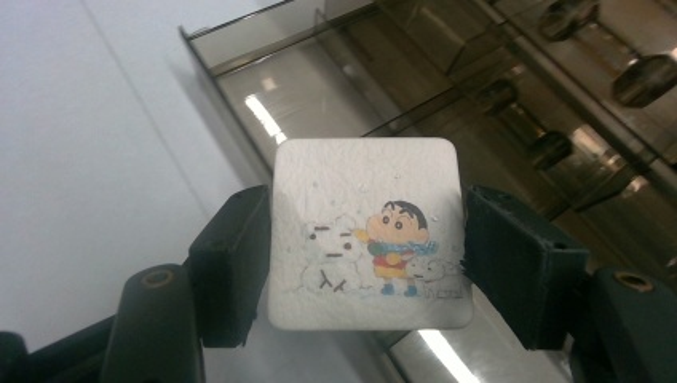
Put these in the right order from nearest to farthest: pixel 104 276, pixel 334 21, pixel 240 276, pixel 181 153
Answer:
pixel 240 276 → pixel 104 276 → pixel 181 153 → pixel 334 21

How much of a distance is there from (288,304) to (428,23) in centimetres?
11.7

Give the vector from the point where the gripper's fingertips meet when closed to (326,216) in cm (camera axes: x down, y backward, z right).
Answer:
(0.0, 2.3, -1.2)

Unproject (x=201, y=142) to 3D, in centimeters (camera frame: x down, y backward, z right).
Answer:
(-2.2, -15.8, -6.2)

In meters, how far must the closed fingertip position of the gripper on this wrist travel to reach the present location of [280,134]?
0.070

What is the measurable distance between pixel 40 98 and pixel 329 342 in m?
0.168

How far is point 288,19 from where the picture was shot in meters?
0.166

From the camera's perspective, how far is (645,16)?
0.082 meters

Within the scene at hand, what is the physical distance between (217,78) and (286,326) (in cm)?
13.2

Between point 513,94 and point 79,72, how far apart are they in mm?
191

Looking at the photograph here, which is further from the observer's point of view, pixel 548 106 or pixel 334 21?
pixel 334 21

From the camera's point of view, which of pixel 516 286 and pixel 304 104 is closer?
pixel 516 286

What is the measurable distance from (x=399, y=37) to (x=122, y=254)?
0.569 ft

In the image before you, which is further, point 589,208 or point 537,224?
point 589,208

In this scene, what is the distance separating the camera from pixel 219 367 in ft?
0.409

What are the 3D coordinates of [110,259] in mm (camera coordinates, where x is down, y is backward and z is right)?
(27, -134, -88)

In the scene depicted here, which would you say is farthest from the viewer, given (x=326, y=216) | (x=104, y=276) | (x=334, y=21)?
(x=334, y=21)

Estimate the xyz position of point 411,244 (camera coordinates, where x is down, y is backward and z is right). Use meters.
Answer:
(0.013, -0.086, 0.018)

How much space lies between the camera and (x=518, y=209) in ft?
0.253

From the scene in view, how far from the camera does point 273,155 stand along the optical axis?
157 millimetres

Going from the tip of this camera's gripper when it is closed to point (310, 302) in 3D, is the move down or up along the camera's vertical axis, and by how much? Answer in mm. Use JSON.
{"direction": "down", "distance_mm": 20}

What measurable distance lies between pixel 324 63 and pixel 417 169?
111 millimetres

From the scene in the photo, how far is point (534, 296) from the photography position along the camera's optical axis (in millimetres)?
65

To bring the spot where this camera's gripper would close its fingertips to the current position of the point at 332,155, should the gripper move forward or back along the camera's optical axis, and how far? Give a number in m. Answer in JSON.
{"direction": "back", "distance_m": 0.017}

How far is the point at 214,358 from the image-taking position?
0.125m

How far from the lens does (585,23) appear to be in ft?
0.289

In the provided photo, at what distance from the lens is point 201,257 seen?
0.064m
